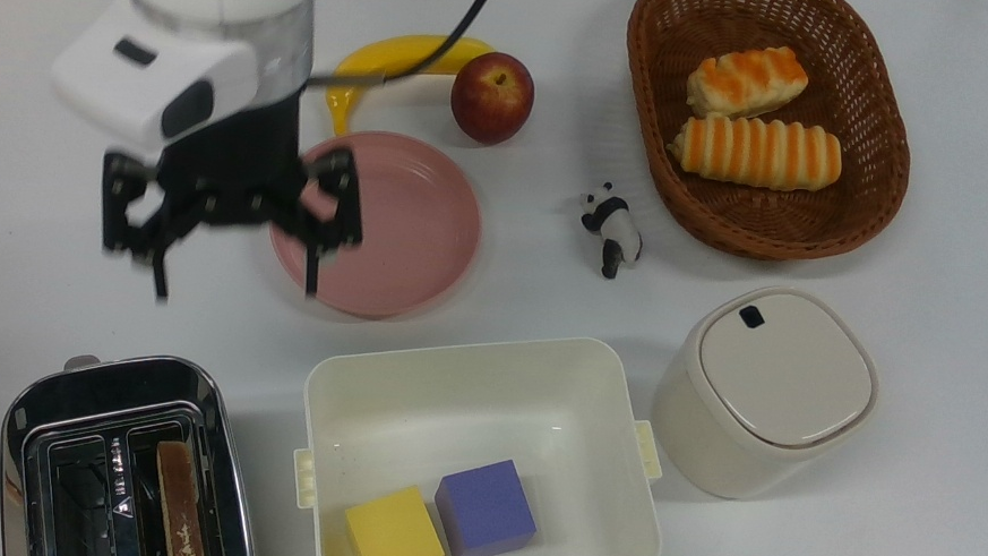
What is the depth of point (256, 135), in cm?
50.9
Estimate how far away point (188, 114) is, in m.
0.460
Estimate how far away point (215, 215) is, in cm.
57.7
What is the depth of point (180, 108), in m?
0.453
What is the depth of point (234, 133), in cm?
50.4
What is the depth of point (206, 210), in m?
0.563
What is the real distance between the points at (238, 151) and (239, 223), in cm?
7.8
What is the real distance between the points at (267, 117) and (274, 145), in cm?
2.0
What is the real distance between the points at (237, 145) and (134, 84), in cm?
7.7
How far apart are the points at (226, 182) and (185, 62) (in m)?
0.089
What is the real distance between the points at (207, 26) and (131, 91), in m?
0.045
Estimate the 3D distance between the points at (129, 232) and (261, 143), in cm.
11.9
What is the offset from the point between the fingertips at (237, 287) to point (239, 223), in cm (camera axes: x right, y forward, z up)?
0.8, -5.4, 3.4
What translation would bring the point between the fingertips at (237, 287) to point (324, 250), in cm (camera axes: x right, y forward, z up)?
5.6, -3.2, 2.0
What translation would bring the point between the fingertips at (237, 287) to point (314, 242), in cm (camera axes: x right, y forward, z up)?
5.1, -3.8, 2.4
